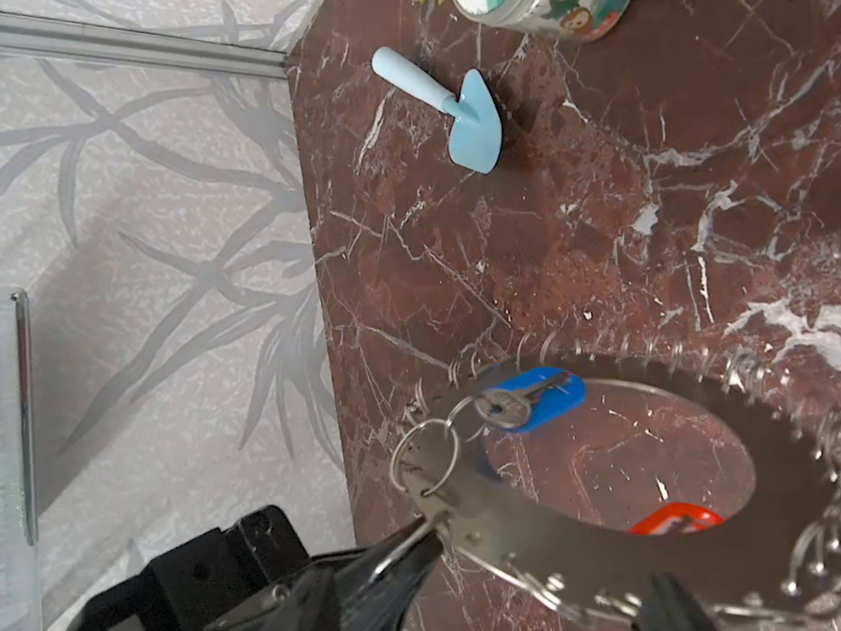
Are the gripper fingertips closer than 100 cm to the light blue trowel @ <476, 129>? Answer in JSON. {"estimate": true}
